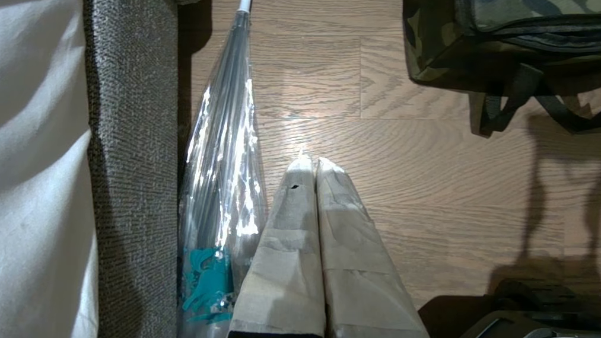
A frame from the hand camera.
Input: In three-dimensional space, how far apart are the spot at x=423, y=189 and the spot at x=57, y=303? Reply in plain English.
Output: Somewhere around 51.2 cm.
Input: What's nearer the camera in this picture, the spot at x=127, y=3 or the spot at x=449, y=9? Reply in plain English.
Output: Going with the spot at x=127, y=3.
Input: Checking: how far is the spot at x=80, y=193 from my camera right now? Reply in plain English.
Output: Approximately 24.6 cm.
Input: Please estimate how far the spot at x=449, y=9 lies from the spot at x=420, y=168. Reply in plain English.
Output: Somewhere around 22.5 cm.
